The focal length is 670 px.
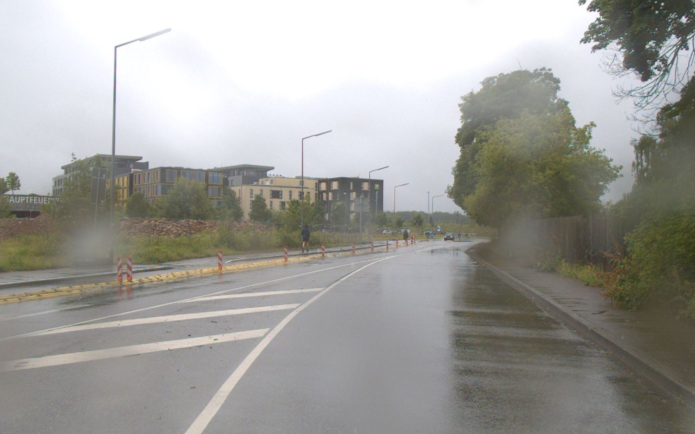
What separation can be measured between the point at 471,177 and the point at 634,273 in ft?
110

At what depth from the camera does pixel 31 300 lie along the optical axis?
46.0ft

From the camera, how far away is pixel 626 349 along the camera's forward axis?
8.73 meters

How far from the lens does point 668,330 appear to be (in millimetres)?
9968

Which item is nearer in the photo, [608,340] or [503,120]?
[608,340]

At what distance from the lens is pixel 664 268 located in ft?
42.8

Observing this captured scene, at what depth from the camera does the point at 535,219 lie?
33.6 meters

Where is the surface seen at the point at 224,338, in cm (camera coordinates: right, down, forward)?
(-166, 157, 902)

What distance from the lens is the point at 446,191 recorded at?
5110 centimetres

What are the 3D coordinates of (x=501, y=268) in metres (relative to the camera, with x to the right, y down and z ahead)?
(6.13, 1.96, 26.60)

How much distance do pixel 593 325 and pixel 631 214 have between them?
6919 mm

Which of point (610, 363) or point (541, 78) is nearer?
point (610, 363)

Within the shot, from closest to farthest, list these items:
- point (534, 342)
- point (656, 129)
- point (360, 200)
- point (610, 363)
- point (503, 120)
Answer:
point (610, 363), point (534, 342), point (656, 129), point (503, 120), point (360, 200)

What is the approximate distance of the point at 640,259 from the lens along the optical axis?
42.1 ft

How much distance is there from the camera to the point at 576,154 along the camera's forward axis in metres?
38.1

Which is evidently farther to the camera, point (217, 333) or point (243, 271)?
point (243, 271)

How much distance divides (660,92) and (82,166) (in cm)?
2938

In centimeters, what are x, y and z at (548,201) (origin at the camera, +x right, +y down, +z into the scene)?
(1123, -84, 3721)

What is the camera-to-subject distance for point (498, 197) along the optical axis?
39.5 m

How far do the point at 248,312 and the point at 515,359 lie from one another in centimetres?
549

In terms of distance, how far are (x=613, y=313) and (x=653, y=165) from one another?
68428 mm

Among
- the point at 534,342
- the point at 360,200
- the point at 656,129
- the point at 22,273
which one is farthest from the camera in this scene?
the point at 360,200

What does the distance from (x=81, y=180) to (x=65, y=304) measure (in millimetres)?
22547
